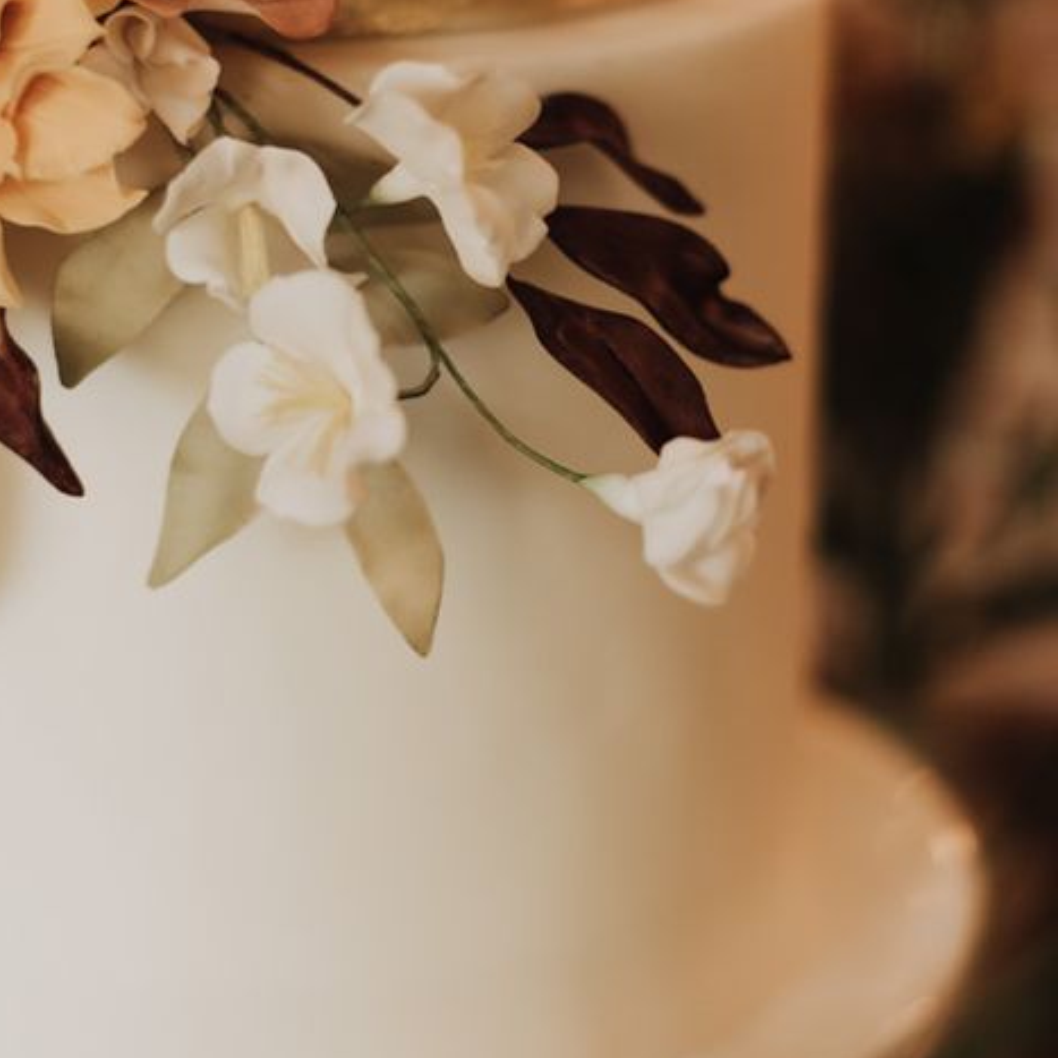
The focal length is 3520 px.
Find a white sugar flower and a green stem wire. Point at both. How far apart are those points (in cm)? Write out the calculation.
White sugar flower: pixel (309, 397), depth: about 55.5 cm
Green stem wire: pixel (417, 318), depth: about 56.6 cm
Gap in the image plane: about 2.2 cm
Depth gap = 56.6 - 55.5 = 1.1 cm
Total distance = sqrt(gap in the image plane^2 + depth gap^2) = sqrt(2.2^2 + 1.1^2) = 2.5 cm
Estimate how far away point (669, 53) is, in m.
0.628
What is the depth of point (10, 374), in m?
0.581
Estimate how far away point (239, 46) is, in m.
0.595
